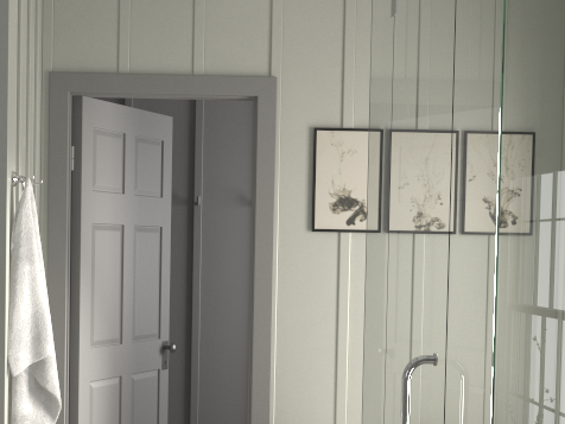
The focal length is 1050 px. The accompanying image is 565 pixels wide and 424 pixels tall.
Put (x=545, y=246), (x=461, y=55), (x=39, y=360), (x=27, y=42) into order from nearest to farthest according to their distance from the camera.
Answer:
(x=545, y=246) < (x=461, y=55) < (x=39, y=360) < (x=27, y=42)

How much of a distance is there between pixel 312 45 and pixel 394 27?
202 centimetres

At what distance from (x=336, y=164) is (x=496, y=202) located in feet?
9.45

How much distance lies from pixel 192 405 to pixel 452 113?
4.07 metres

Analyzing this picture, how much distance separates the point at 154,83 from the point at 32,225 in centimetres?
117

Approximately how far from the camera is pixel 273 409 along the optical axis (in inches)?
184

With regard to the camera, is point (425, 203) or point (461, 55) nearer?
point (461, 55)

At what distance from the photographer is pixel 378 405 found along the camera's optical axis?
9.25 ft

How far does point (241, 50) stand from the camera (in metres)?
4.73

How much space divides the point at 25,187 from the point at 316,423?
1787 millimetres

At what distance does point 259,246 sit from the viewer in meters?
4.68

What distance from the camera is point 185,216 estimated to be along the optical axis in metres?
5.98

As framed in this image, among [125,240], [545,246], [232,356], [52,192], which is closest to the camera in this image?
[545,246]

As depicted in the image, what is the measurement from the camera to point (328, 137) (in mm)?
4742

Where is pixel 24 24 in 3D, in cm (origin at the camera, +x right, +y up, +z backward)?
(-100, 73, -406)

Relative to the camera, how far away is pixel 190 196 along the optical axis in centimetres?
599

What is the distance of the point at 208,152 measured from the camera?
6007mm

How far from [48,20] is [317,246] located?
1.56m

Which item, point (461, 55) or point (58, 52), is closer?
point (461, 55)

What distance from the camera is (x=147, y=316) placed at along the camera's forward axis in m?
5.19

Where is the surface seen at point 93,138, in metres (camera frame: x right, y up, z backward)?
(-0.86, 0.34, -4.76)

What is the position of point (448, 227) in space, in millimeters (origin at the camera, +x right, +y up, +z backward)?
(336, -33, -2183)
